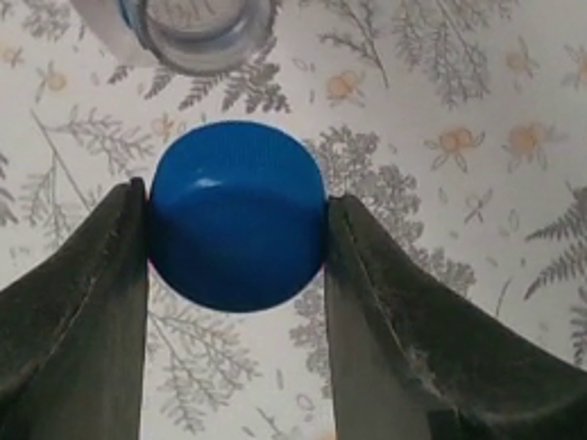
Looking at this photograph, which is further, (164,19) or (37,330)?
(164,19)

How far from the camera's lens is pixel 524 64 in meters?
0.459

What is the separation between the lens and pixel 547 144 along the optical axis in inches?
17.72

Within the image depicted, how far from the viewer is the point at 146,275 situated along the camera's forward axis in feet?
0.400

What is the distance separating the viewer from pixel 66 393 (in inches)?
1.38

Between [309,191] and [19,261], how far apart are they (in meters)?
0.304

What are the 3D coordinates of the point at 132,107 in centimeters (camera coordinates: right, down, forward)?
(-8.0, -5.5, 43.5)

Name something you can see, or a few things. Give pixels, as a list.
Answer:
- cap [236, 214]

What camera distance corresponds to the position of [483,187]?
0.442 meters

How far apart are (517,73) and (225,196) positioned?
353mm

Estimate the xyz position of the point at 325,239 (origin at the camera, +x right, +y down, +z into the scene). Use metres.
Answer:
(0.005, 0.003, 0.143)

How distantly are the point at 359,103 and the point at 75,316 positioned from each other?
1.210 ft

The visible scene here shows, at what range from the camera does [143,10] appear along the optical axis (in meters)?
0.162

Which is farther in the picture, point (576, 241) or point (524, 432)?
point (576, 241)

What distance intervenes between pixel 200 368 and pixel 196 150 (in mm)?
65

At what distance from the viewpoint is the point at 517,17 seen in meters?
0.464

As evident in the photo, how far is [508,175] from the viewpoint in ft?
1.458

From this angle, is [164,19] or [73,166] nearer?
[164,19]
